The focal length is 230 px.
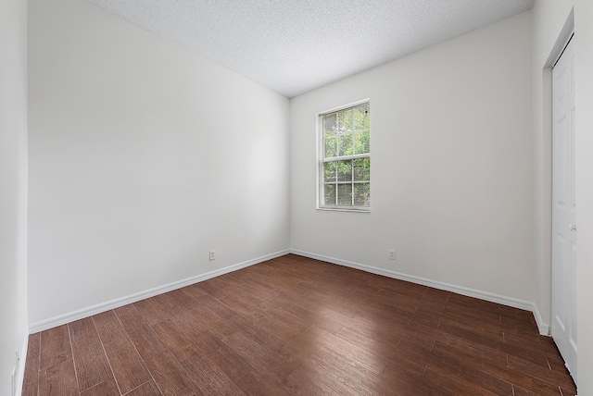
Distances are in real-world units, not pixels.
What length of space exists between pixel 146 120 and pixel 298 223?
8.65ft

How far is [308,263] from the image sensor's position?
3645 mm

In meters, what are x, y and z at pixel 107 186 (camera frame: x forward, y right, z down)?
(2.21, -1.80, -0.11)

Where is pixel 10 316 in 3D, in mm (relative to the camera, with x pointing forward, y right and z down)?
(1108, -1365, 568)

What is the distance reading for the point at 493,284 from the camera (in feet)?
7.68

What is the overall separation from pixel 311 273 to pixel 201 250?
1.49 meters

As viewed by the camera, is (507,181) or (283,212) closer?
(507,181)

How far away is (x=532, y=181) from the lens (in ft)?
7.02

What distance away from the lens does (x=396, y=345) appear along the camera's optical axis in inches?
66.4

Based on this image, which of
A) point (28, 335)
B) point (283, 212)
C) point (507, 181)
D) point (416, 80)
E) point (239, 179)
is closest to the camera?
point (28, 335)

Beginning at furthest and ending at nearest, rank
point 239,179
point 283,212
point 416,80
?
point 283,212 > point 239,179 > point 416,80

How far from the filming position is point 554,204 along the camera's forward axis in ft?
5.65

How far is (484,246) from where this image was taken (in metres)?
2.39

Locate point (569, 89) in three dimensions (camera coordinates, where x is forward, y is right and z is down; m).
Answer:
(1.47, 1.72, -0.69)

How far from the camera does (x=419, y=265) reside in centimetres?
280

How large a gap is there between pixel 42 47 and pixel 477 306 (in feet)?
14.6

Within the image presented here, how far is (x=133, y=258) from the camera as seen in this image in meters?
2.38

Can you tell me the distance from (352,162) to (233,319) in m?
2.61

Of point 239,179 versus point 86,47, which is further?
point 239,179

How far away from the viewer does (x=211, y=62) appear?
303 centimetres

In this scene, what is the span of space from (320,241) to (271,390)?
2.58 metres

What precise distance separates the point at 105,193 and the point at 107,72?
45.4 inches
